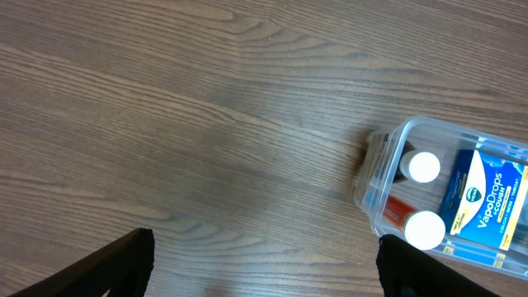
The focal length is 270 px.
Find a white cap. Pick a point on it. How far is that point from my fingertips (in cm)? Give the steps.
Where the fingertips would meet: pixel (262, 244), depth ≈ 9.5 cm
White cap: pixel (424, 226), depth ≈ 23.1 cm
Ahead = object depth − fingertip depth = 23.1 − 9.5 = 13.6 cm
Right of the fingertips ≈ 13.9 cm
Down from the fingertips ≈ 3.3 cm
Total distance = √(ahead² + right² + down²) = √(13.6² + 13.9² + 3.3²) = 19.7 cm
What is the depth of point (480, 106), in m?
0.37
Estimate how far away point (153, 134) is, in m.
0.36
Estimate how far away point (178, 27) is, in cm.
35.2
